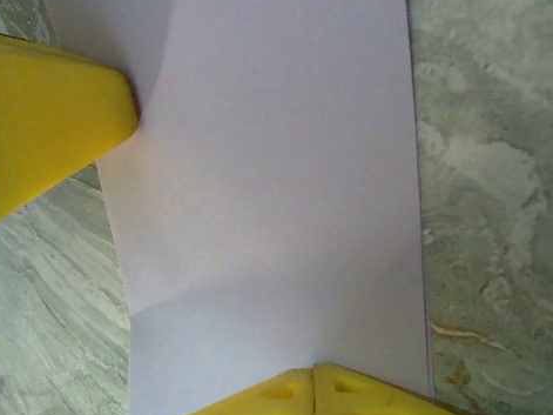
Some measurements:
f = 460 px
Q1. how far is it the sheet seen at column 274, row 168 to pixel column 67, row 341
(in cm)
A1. About 15.7 cm.

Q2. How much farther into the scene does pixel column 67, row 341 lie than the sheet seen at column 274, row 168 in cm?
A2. About 11.3 cm.

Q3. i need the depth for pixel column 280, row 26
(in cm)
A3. About 7.6 cm.

